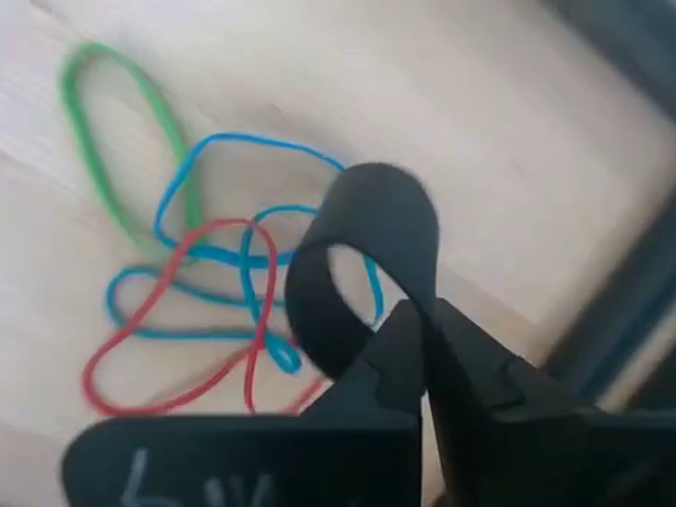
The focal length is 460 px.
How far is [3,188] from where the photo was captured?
0.513 ft

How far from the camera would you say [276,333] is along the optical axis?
180 mm

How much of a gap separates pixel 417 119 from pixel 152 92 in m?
0.090

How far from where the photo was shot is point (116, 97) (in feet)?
0.500

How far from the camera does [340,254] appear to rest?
0.571ft

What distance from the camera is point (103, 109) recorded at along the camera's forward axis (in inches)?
6.02

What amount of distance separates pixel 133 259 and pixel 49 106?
2.19 inches

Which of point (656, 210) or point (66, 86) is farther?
point (656, 210)

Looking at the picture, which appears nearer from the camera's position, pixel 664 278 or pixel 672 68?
pixel 672 68

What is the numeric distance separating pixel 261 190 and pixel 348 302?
0.176ft

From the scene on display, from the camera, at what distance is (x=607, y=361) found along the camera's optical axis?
0.185m

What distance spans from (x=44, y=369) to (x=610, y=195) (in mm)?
229

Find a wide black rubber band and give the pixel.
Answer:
[368,213]

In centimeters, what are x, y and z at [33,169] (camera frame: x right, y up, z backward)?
(-10.0, 2.8, -15.6)

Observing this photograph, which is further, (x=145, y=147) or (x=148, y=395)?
(x=148, y=395)

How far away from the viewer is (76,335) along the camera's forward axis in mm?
172

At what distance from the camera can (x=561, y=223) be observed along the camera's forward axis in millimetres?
180

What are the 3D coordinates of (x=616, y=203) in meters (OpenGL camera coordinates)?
(0.114, 0.021, -0.180)
